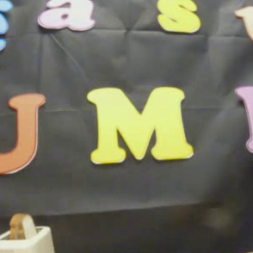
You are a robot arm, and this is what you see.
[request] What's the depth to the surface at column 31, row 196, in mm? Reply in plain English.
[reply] The surface at column 31, row 196 has a depth from the camera of 802 millimeters.
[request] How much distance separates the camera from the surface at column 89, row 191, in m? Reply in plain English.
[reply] The surface at column 89, row 191 is at a depth of 0.827 meters.
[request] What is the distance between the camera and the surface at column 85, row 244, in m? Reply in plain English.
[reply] The surface at column 85, row 244 is at a depth of 0.769 meters.
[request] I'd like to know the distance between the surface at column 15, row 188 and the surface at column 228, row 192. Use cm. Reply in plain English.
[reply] The direct distance between the surface at column 15, row 188 and the surface at column 228, row 192 works out to 69.5 centimeters.
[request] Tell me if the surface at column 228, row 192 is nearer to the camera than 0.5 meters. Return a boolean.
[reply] false
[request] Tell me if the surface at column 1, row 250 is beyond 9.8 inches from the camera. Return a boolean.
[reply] true
